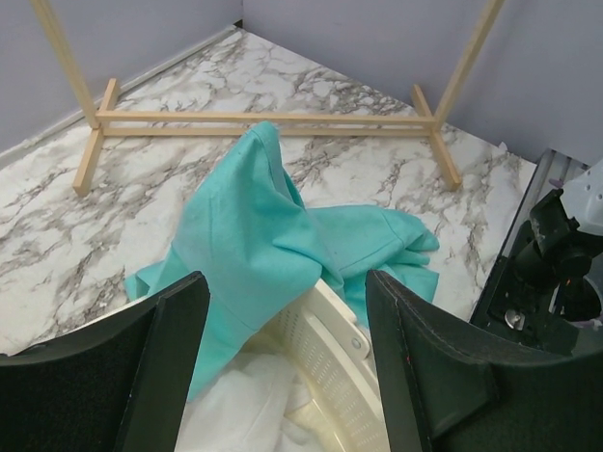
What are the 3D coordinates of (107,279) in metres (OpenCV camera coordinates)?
(-0.256, 0.070, 0.496)

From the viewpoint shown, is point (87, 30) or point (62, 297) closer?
point (62, 297)

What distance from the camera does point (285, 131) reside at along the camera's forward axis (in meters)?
0.672

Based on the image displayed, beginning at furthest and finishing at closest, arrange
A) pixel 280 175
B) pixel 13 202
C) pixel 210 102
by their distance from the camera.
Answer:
pixel 210 102 > pixel 13 202 > pixel 280 175

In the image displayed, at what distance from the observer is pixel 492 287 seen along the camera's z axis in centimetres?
53.3

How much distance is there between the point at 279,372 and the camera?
0.382 m

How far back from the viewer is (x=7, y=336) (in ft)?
1.455

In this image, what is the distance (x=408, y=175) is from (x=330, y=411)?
16.16 inches

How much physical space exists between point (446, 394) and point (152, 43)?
860mm

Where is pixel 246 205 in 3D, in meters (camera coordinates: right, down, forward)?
(-0.038, -0.014, 0.265)

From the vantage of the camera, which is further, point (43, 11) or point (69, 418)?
point (43, 11)

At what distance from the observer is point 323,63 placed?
880mm

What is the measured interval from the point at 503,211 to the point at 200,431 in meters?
0.557

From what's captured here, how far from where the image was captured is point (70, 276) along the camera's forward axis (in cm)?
49.5

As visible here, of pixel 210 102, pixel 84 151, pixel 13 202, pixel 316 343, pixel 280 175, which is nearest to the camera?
pixel 280 175

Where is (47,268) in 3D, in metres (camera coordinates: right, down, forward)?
(-0.336, 0.056, 0.498)

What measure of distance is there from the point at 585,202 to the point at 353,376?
32.1cm

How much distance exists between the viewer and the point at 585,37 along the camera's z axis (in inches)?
22.70

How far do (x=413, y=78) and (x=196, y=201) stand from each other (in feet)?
2.196

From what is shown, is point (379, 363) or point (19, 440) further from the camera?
point (379, 363)

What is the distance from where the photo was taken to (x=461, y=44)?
2.244 ft

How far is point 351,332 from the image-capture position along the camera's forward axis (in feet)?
0.938

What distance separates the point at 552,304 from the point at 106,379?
1.982ft
